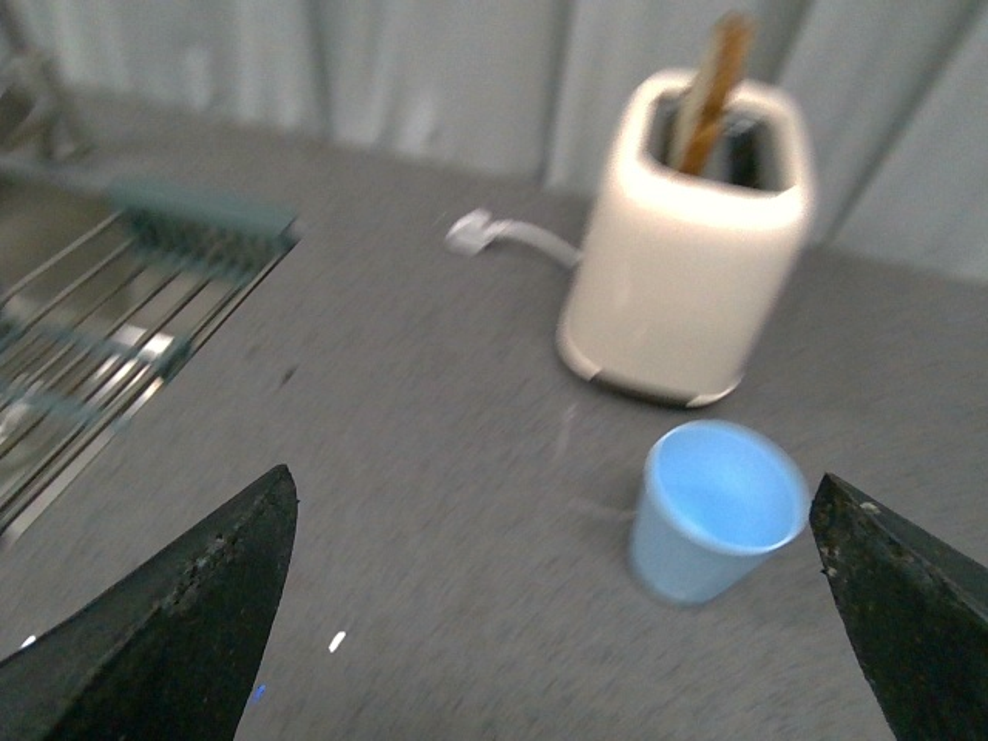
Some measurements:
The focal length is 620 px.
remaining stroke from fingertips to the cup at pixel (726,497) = 20 cm
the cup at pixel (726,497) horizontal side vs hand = right
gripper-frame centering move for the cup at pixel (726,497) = 13 cm right and 18 cm down
